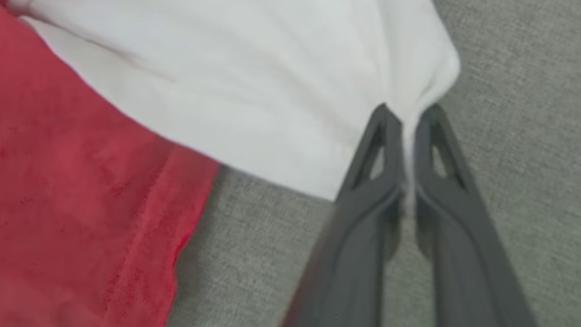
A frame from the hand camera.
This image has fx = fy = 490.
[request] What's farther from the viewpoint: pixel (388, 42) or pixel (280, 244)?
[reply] pixel (280, 244)
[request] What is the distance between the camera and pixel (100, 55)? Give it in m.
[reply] 0.162m
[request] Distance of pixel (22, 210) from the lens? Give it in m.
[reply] 0.155m
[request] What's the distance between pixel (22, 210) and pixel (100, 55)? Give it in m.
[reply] 0.049m
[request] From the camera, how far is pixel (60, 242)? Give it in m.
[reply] 0.155m
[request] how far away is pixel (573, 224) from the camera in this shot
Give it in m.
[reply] 0.158m
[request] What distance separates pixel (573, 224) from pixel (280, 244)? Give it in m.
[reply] 0.102m
